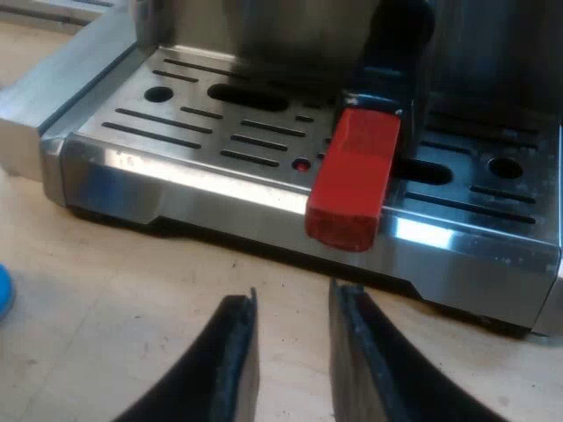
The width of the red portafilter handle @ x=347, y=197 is 2.0 cm.
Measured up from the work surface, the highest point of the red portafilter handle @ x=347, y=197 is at 15.3 cm.
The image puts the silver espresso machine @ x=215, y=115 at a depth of 34.4 cm.
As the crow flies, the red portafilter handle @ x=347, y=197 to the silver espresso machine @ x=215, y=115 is 21.0 cm.
